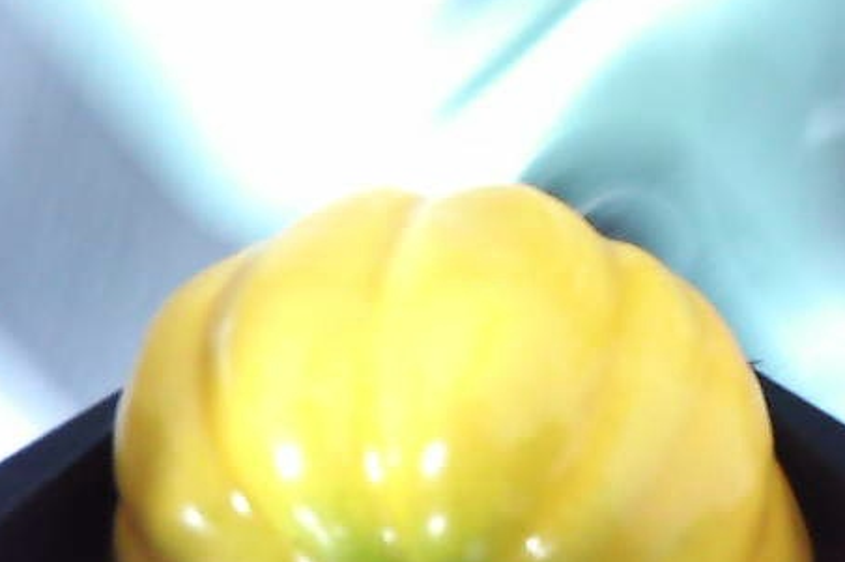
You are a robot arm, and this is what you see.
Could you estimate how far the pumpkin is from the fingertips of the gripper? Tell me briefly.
1.7in in a straight line.
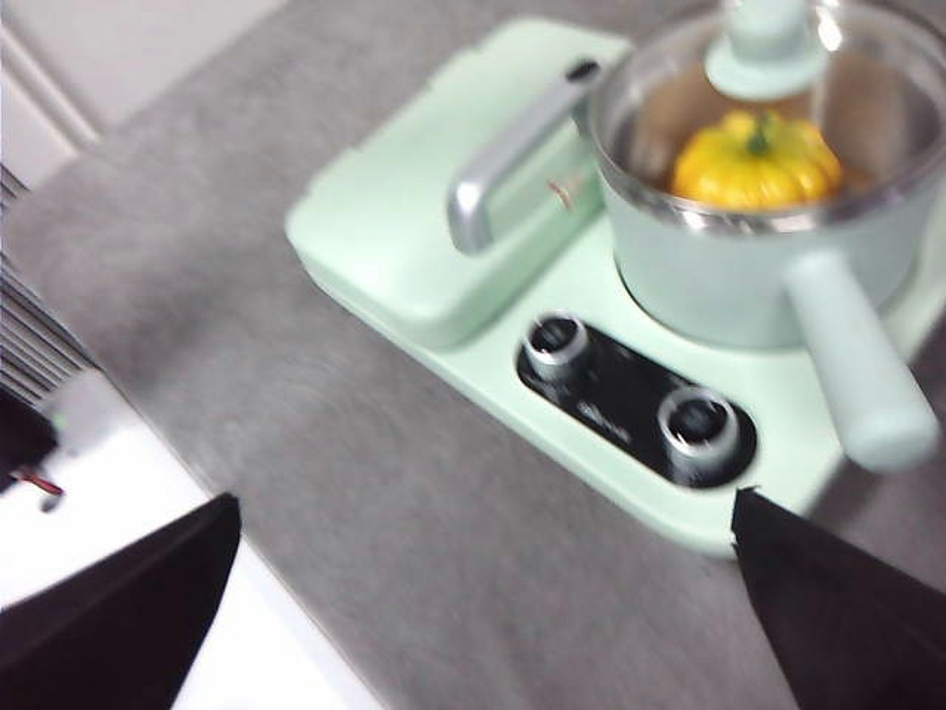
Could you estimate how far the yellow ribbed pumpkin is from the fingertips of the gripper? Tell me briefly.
11.0in in a straight line.
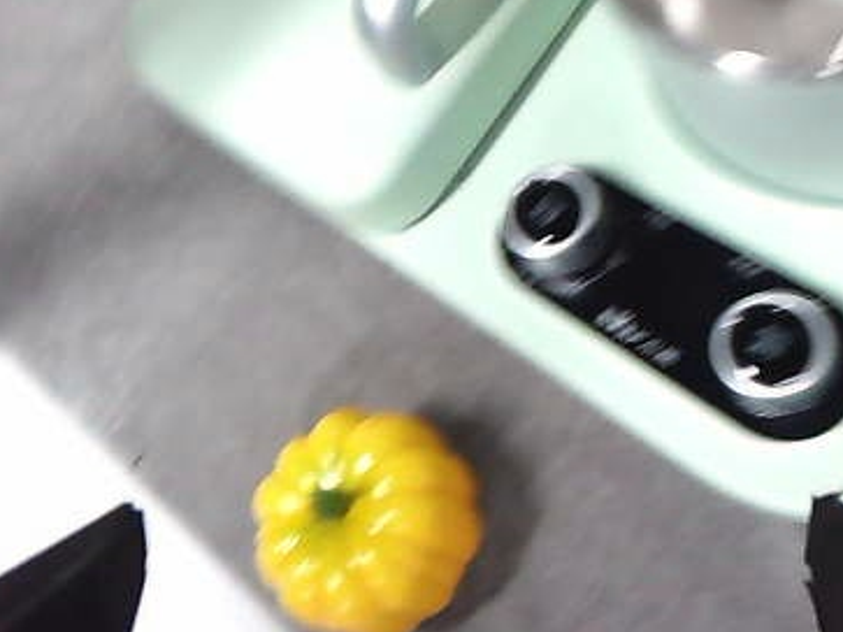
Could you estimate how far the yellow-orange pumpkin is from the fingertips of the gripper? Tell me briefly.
9.5in in a straight line.
